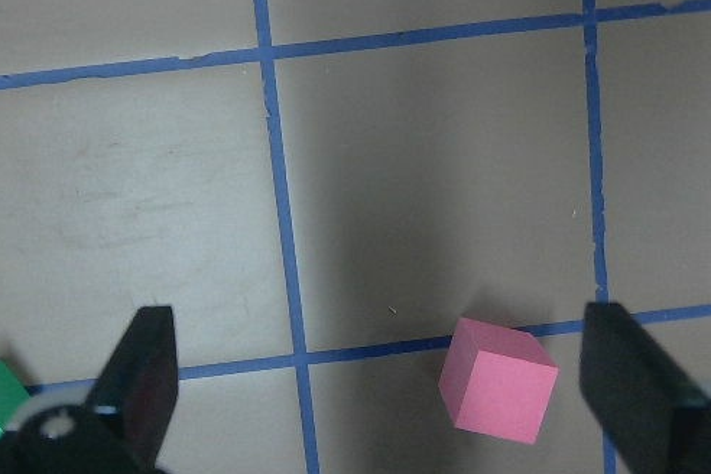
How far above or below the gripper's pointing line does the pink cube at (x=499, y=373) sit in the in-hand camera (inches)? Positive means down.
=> 7.0
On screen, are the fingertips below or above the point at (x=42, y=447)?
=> above
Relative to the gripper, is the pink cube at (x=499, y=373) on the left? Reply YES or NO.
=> NO
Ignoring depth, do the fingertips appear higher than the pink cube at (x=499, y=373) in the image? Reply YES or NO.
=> YES
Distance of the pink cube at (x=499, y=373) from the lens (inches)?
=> 18.6
